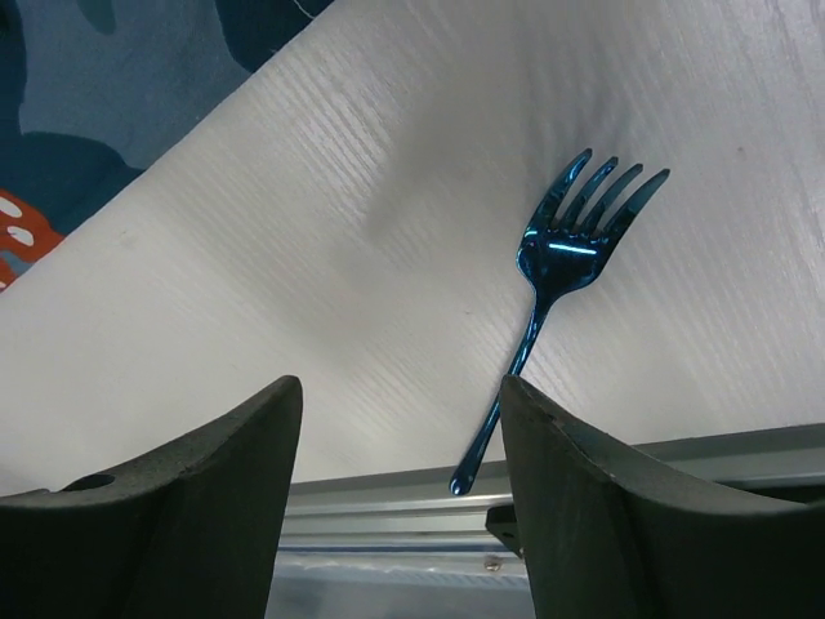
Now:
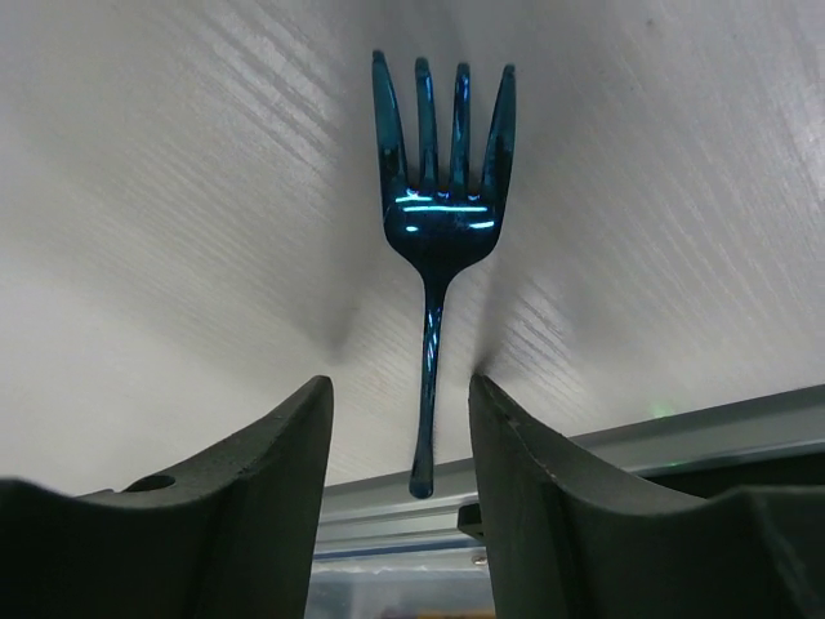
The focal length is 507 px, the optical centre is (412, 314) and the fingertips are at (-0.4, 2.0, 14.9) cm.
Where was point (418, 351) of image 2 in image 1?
[507, 357]
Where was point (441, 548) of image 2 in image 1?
[456, 551]
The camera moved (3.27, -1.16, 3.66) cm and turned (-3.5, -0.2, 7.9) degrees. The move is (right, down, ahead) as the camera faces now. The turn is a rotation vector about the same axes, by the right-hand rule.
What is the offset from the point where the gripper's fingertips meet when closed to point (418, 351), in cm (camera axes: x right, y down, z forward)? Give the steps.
Match in image 1: (507, 357)
Lens distortion: small
Corrected for the turn = (507, 357) rotated by (3.5, 0.2, -7.9) degrees = (511, 313)
Disparity in x = 511 - 418 = 93 px
Pixels from centre = 511 - 412 = 99 px
Depth = (focal length * move right - pixels from centre * move ahead) / disparity = (507 * 3.27 - 99 * 3.66) / 93 = (1657.89 - 362.34) / 93 = 1295.55 / 93 = 13.9 cm
Right of the camera = (x - centre x) * depth / focal length = (418 - 412) * 13.9 / 507 = 0.2 cm
Down from the camera = (y - centre y) * depth / focal length = (351 - 314) * 13.9 / 507 = 1.0 cm
Offset = (right, down, depth) - fingertips = (0.2, 1.0, 13.9) - (-0.4, 2.0, 14.9) = (0.6, -1.0, -1.0) cm
Would closing now pinch that exact spot? maybe
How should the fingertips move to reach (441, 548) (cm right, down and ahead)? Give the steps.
Match in image 1: (456, 551)
Lens distortion: small
Corrected for the turn = (456, 551) rotated by (3.5, 0.2, -7.9) degrees = (486, 506)
Disparity in x = 486 - 441 = 45 px
Pixels from centre = 486 - 412 = 74 px
Depth = (focal length * move right - pixels from centre * move ahead) / disparity = (507 * 3.27 - 74 * 3.66) / 45 = (1657.89 - 270.84) / 45 = 1387.05 / 45 = 30.8 cm
Right of the camera = (x - centre x) * depth / focal length = (441 - 412) * 30.8 / 507 = 1.8 cm
Down from the camera = (y - centre y) * depth / focal length = (548 - 314) * 30.8 / 507 = 14.2 cm
Offset = (right, down, depth) - fingertips = (1.8, 14.2, 30.8) - (-0.4, 2.0, 14.9) = (2.2, 12.2, 15.9) cm
Would closing now pinch that exact spot? no
